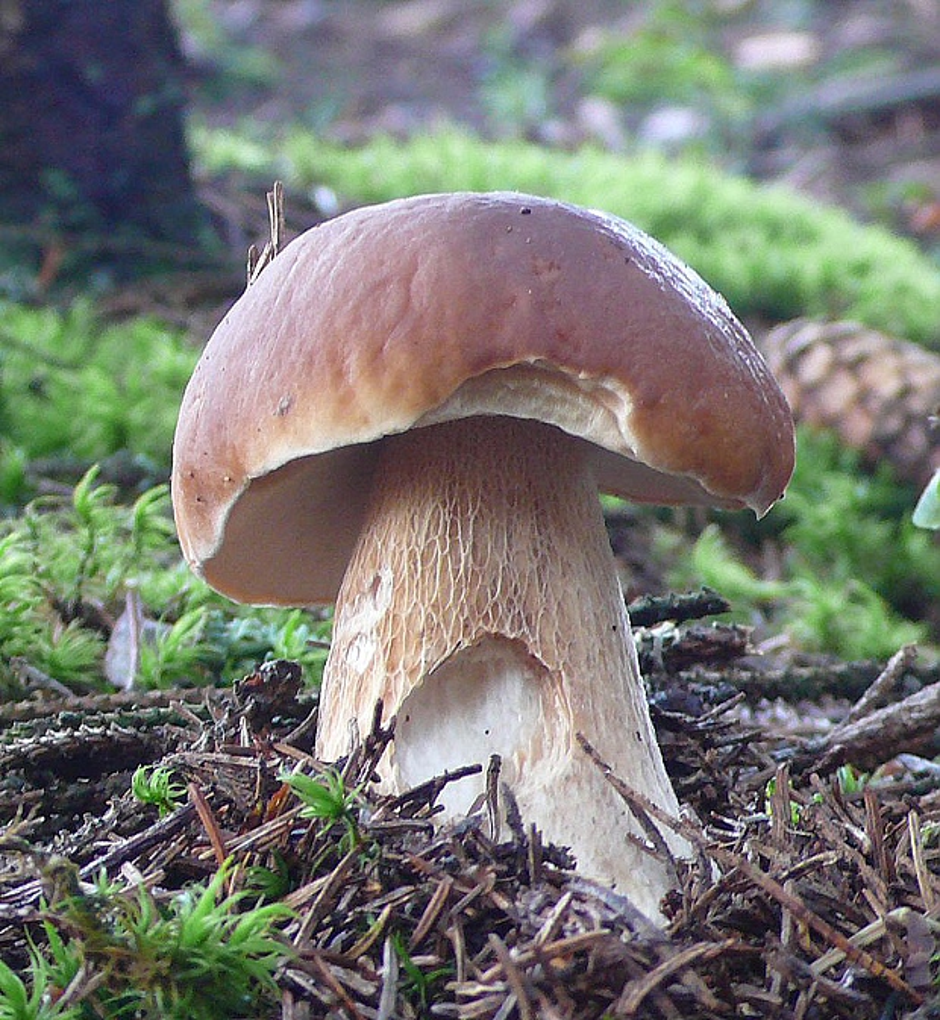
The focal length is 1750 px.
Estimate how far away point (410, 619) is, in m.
0.333
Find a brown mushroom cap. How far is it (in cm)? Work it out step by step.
Position in the image: (451, 361)
Edges: (178, 425), (742, 329)
Size in pixels = √((742 − 178)² + (425 − 329)²) = 572 px
True size ≈ 10.0 cm
Distance from the camera = focal length × true size / size in pixels = 1750 × 10.0 / 572 = 30.6 cm
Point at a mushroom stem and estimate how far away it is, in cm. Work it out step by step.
Position in the image: (499, 635)
Edges: (413, 431), (649, 913)
Size in pixels = √((649 − 413)² + (913 − 431)²) = 537 px
True size ≈ 10.3 cm
Distance from the camera = focal length × true size / size in pixels = 1750 × 10.3 / 537 = 33.6 cm
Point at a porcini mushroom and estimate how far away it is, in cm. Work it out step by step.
Position in the image: (476, 484)
Edges: (410, 199), (640, 908)
Size in pixels = √((640 − 410)² + (908 − 199)²) = 745 px
True size ≈ 13.7 cm
Distance from the camera = focal length × true size / size in pixels = 1750 × 13.7 / 745 = 32.2 cm
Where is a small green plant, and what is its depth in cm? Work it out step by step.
Position in the image: (329, 802)
Edges: (300, 773), (361, 841)
Size in pixels = √((361 − 300)² + (841 − 773)²) = 91 px
True size ≈ 1.6 cm
Distance from the camera = focal length × true size / size in pixels = 1750 × 1.6 / 91 = 30.8 cm
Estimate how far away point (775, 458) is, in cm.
31.9
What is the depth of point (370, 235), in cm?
31.0
